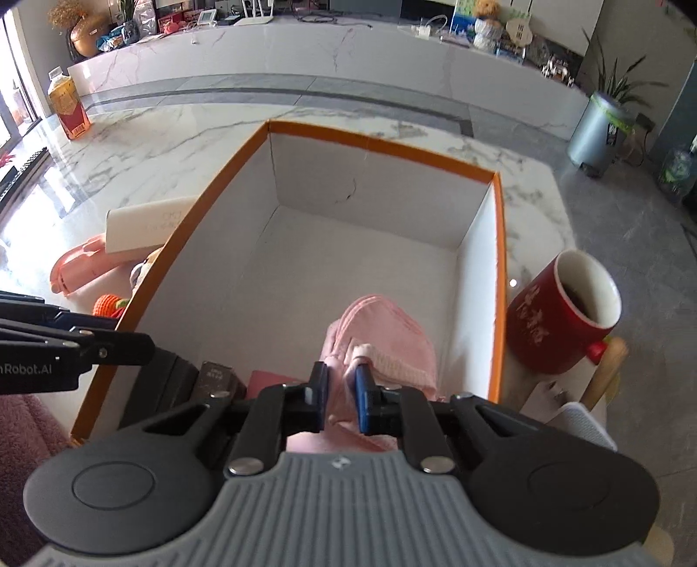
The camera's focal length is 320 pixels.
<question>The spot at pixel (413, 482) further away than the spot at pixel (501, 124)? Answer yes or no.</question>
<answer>no</answer>
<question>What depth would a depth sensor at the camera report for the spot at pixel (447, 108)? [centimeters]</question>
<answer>133.0 centimeters, roughly.</answer>
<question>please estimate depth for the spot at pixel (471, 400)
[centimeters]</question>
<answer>Maybe 8.5 centimeters.</answer>
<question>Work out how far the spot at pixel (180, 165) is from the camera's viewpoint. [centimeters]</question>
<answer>Roughly 40.6 centimeters from the viewpoint.</answer>
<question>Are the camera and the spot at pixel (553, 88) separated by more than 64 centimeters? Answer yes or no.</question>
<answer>yes</answer>
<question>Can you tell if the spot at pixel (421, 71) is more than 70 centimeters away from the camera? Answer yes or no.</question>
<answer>yes</answer>
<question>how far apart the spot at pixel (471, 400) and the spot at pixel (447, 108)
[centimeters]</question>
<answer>Roughly 161.7 centimeters in a straight line.</answer>
